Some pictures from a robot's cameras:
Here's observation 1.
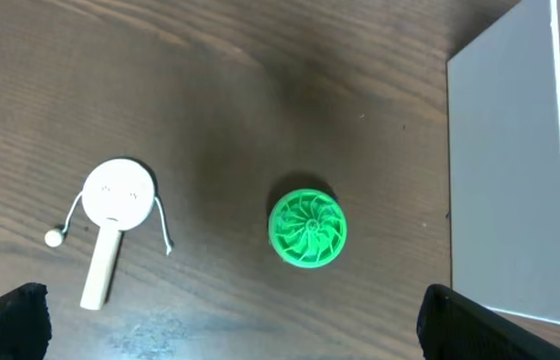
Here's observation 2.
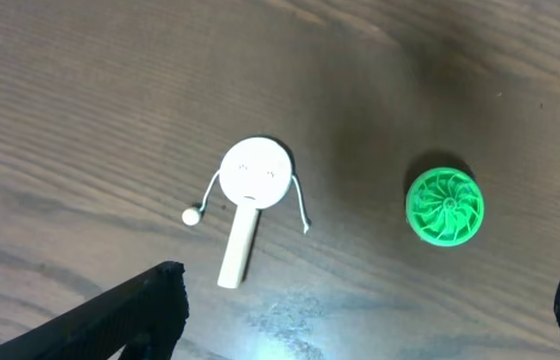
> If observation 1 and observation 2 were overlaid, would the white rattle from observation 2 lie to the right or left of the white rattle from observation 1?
right
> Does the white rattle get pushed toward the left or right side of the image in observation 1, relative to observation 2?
left
